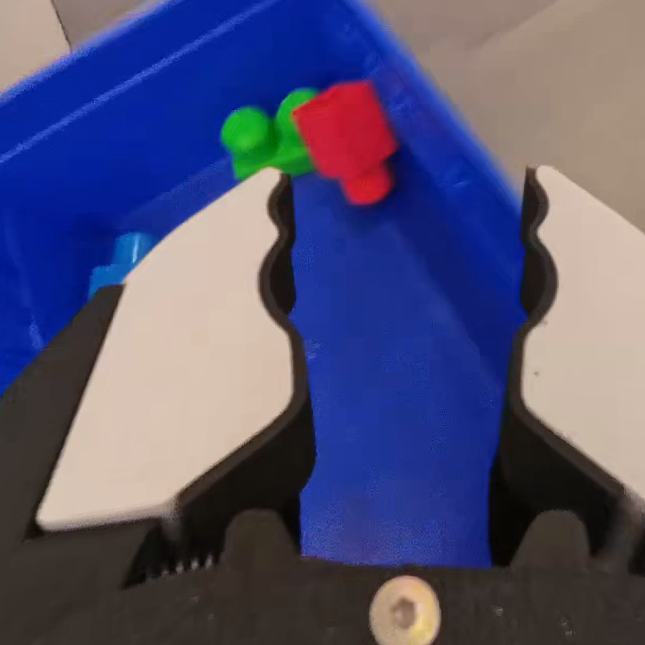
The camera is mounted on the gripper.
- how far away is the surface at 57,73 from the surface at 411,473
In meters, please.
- 0.239 meters.
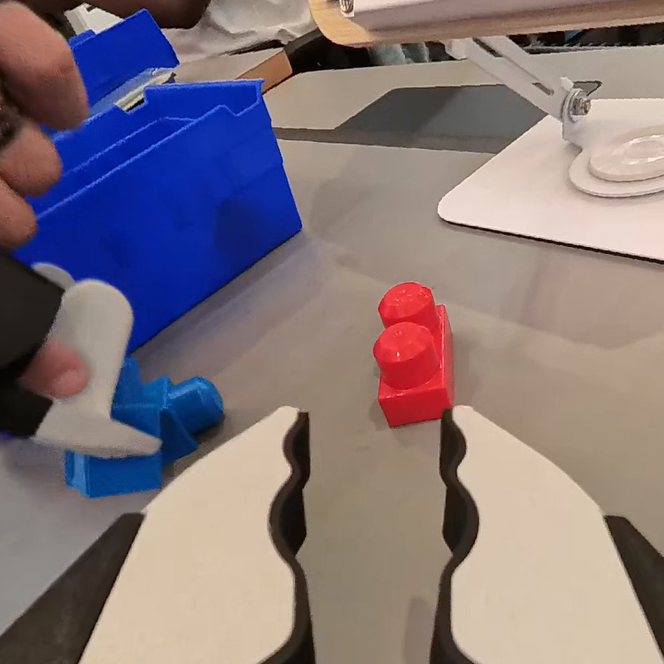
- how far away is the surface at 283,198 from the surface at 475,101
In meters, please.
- 0.225 meters.
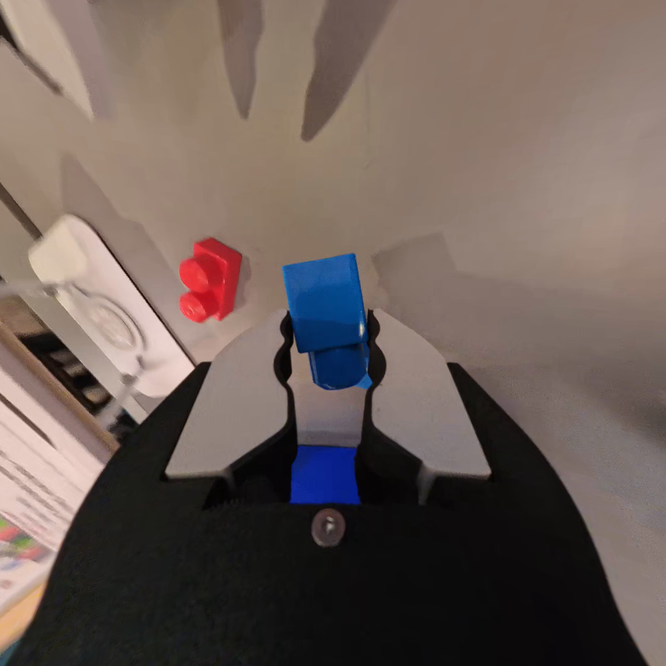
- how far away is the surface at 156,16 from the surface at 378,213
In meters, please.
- 0.168 meters.
